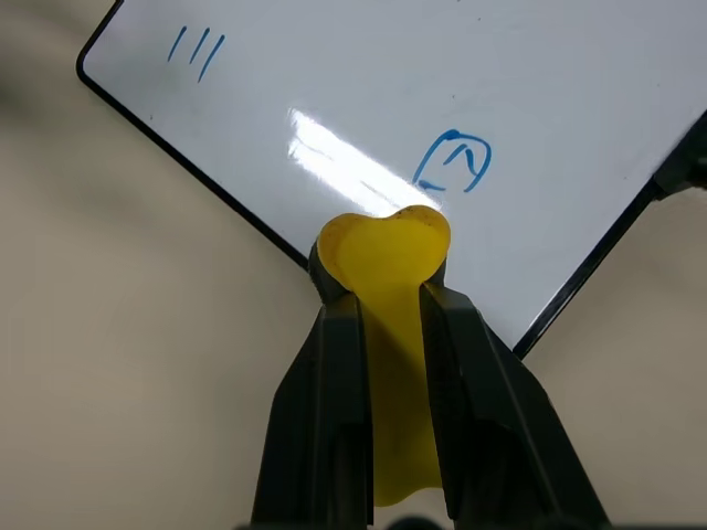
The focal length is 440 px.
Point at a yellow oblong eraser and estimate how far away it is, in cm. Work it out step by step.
Position in the image: (386, 286)
Endpoints: (380, 218), (419, 489)
Span in the image = √((419 - 380)² + (489 - 218)²) = 274 px
True span ≈ 6.1 cm
Distance from the camera = focal length × true span / span in the image = 440 × 6.1 / 274 = 9.8 cm
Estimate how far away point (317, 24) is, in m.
0.209
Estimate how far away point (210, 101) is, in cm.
21.9
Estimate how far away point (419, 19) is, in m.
0.197
